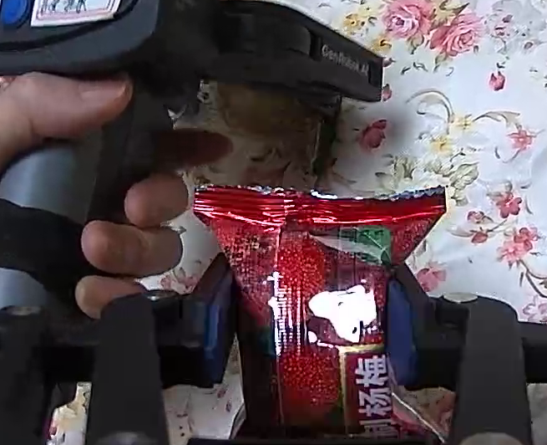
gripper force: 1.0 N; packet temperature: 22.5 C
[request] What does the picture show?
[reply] A black gripper holds a shiny red snack packet over a floral cloth, while a hand grips a dark handheld device beside it.
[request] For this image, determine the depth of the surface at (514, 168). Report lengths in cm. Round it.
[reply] 27 centimeters
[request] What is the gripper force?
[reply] 1.0 N
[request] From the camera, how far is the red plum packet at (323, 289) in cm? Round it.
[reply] 12 centimeters
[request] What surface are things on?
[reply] They are on a white cloth with a pink and red floral pattern.
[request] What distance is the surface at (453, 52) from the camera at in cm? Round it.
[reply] 30 centimeters
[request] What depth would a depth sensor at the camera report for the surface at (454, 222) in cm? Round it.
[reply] 28 centimeters
